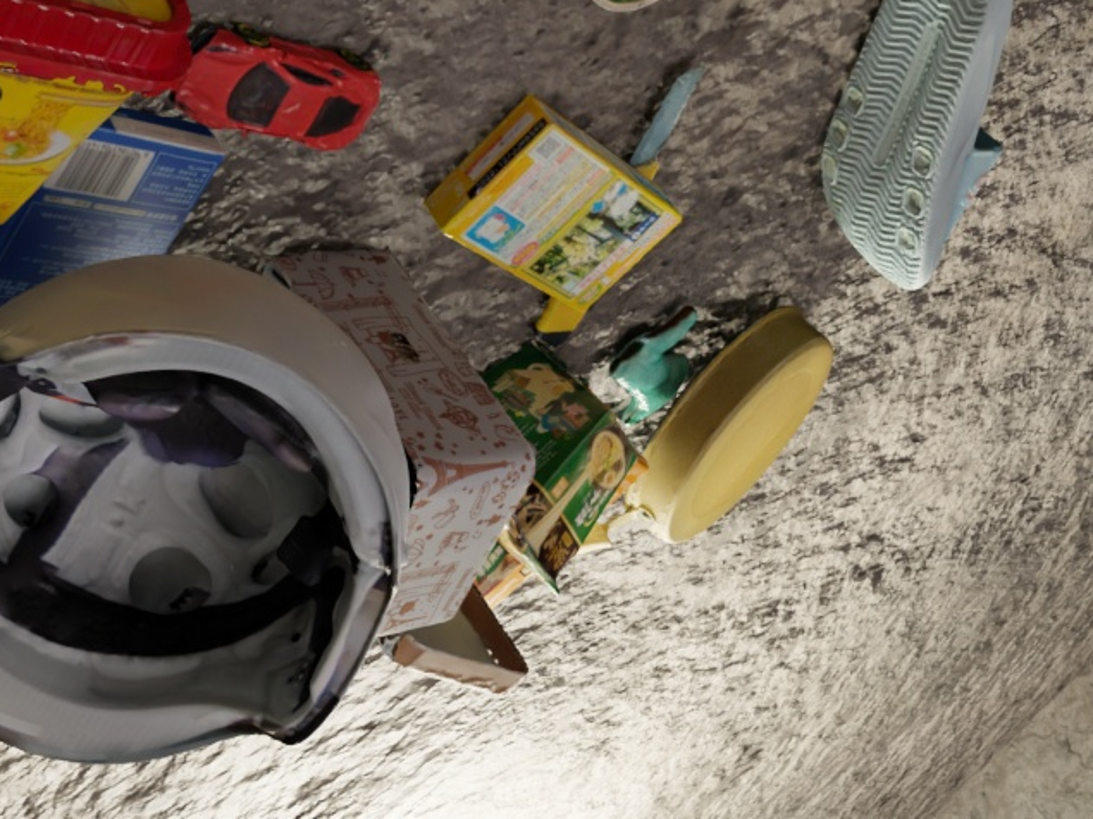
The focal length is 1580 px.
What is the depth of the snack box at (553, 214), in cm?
89.9
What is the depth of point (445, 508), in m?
0.800
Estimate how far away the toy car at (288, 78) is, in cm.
73.5
